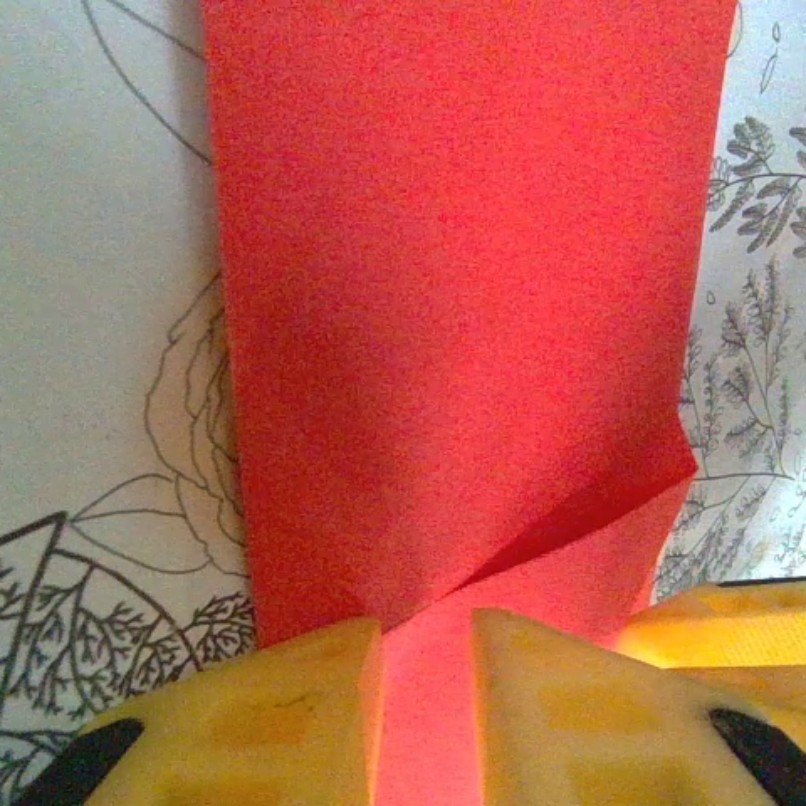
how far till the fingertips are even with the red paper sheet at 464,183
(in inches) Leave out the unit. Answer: 0.6
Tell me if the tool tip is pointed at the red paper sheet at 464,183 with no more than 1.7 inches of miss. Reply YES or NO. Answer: NO
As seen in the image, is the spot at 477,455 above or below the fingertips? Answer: above
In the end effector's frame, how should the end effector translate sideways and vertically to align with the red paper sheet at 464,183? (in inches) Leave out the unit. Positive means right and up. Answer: (0.2, 2.4)
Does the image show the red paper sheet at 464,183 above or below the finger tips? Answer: above
